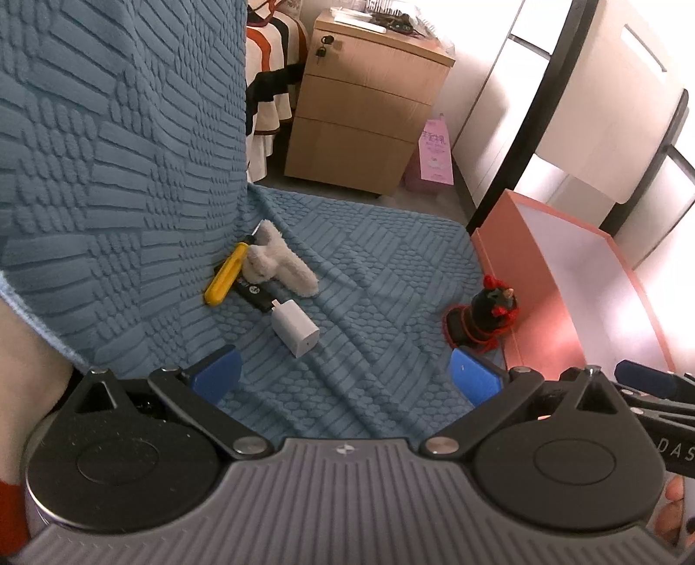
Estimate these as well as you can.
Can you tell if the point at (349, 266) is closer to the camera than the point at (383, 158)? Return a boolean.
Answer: True
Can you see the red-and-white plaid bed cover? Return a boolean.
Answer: False
